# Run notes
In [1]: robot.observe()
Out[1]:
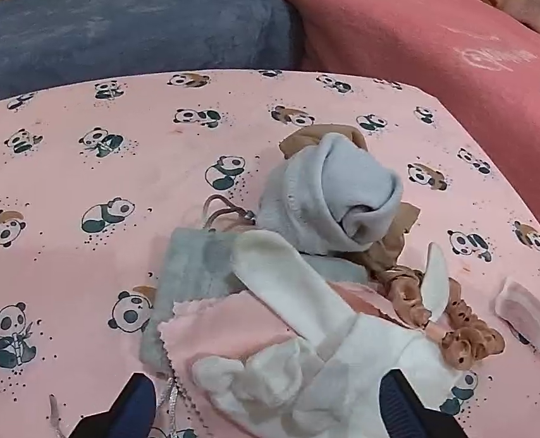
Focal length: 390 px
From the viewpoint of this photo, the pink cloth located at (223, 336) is 142 mm away.
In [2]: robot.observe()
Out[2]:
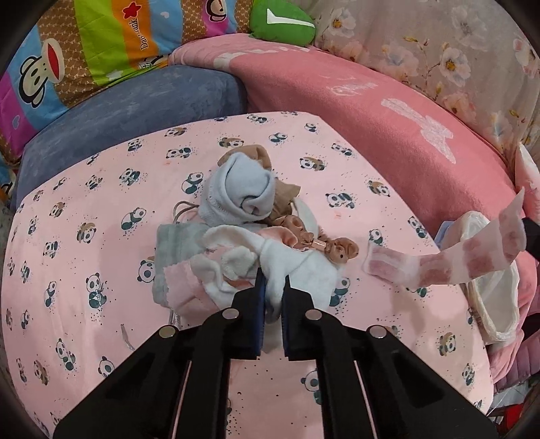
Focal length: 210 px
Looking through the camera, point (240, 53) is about 484 mm away.
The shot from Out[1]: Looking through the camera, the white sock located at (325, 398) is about 128 mm away.
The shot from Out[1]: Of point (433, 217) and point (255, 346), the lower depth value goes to point (255, 346).
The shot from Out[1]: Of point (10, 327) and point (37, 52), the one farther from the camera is point (37, 52).
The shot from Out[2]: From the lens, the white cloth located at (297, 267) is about 123 mm away.
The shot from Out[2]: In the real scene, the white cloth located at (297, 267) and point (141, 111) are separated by 486 mm, point to point.
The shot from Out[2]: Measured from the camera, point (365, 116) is 345 mm away.
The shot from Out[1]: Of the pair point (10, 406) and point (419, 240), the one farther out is point (419, 240).
